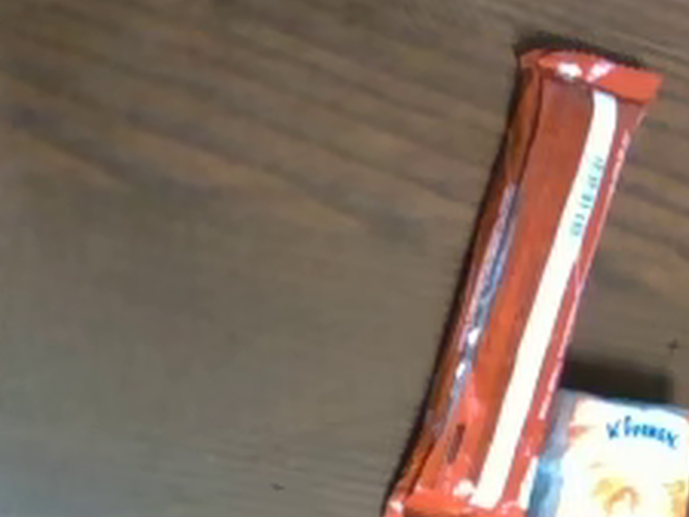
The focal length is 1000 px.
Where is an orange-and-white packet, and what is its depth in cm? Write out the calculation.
Pixel: (463, 481)
Endpoints: (466, 282), (575, 315)
Apparent size = √((575 - 466)² + (315 - 282)²) = 114 px
True size ≈ 3.9 cm
Distance from the camera = focal length · true size / apparent size = 1000 · 3.9 / 114 = 34.2 cm
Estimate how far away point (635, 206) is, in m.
0.375
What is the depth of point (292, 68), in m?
0.345
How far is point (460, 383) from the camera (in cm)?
34.7
